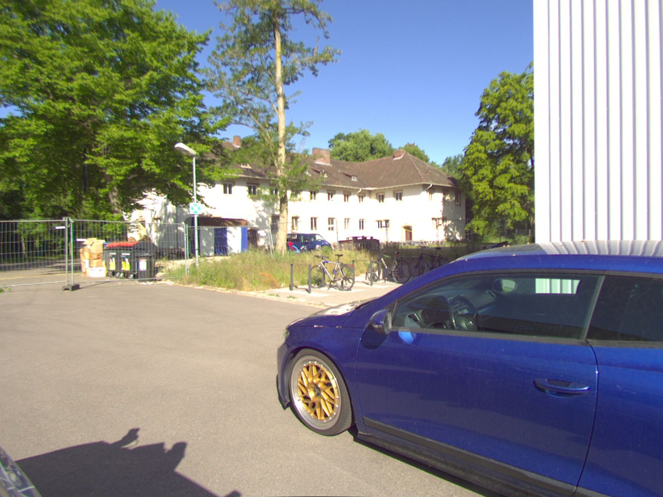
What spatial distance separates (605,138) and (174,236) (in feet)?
113

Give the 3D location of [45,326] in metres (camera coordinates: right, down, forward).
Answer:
(-5.06, 1.33, 7.17)

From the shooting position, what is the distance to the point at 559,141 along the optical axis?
6.21m

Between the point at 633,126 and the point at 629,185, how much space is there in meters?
0.76

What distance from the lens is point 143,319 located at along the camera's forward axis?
7.98m

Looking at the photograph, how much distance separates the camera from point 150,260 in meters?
14.7

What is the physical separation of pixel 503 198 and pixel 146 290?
121ft

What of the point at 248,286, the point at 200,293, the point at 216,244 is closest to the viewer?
the point at 248,286

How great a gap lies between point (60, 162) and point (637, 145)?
21.2 meters

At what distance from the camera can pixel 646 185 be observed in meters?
5.50

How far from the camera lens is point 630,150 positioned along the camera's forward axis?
5624mm

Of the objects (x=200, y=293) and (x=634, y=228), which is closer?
(x=634, y=228)

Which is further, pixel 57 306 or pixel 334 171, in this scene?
pixel 334 171

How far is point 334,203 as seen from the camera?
1939 inches

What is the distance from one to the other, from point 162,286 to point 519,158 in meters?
39.8

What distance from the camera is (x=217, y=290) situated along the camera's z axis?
1229 centimetres

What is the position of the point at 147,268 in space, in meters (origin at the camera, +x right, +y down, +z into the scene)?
(-6.58, 0.67, 14.61)

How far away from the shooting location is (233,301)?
1093 centimetres

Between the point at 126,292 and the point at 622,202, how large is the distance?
1312cm

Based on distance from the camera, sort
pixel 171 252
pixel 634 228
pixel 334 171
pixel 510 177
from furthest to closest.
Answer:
1. pixel 334 171
2. pixel 510 177
3. pixel 171 252
4. pixel 634 228

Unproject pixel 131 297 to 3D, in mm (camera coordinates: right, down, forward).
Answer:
(-5767, 1364, 11756)

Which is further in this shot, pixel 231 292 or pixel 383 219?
pixel 383 219

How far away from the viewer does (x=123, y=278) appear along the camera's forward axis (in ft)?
51.5
